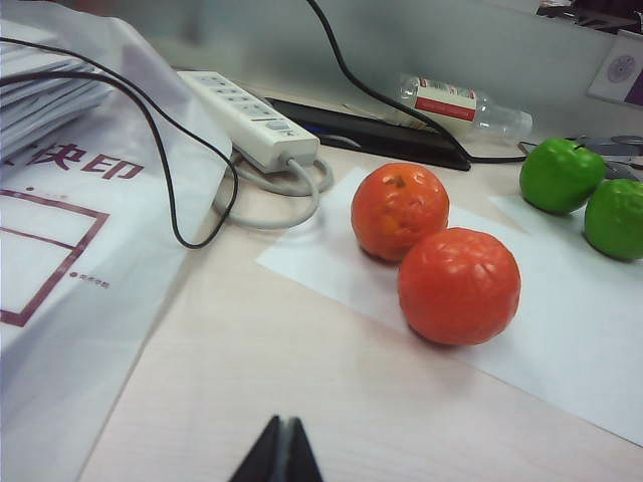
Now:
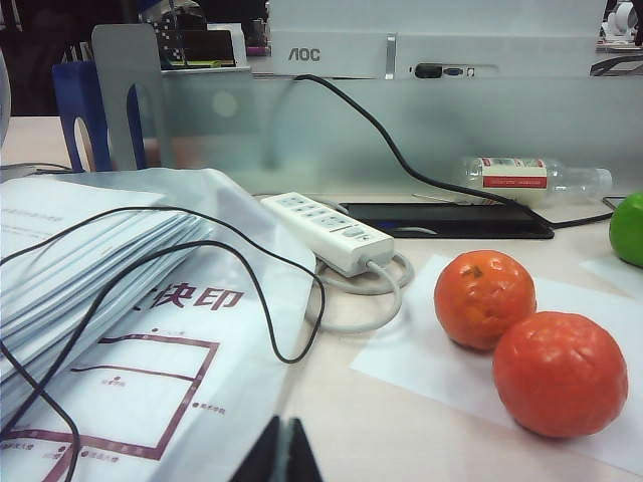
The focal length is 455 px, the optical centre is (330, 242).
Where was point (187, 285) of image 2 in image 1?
[75, 147]
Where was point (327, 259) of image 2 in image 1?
[244, 150]
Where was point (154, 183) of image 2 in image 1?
[43, 19]
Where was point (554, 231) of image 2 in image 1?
[471, 165]
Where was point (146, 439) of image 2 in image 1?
[8, 303]
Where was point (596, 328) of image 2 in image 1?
[502, 248]
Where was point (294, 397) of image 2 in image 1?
[192, 281]
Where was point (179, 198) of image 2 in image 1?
[75, 44]
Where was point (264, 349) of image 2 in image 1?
[162, 229]
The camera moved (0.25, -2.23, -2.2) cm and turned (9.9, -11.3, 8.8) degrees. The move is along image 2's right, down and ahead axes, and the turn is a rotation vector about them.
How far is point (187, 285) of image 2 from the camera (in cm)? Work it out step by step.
Match in image 1: (75, 147)
Lens distortion: small
With the camera's turn undone = (75, 147) rotated by (-9.9, 11.3, -8.8) degrees = (180, 261)
Disparity in y = 261 - 285 = -24 px
Pixels from centre = 261 - 242 = 19 px
Depth = (focal length × move down - pixels from centre × move ahead) / disparity = (455 × (-2.23) - 19 × (-2.2)) / (-24) = (-1014.65 - (-41.8)) / (-24) = -972.85 / (-24) = 40.5 cm
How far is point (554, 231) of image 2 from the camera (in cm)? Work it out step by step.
Match in image 1: (471, 165)
Lens distortion: small
With the camera's turn undone = (471, 165) rotated by (-9.9, 11.3, -8.8) degrees = (564, 212)
Disparity in y = 212 - 231 = -19 px
Pixels from centre = 212 - 242 = -30 px
Depth = (focal length × move down - pixels from centre × move ahead) / disparity = (455 × (-2.23) - (-30) × (-2.2)) / (-19) = (-1014.65 - 66) / (-19) = -1080.65 / (-19) = 56.9 cm
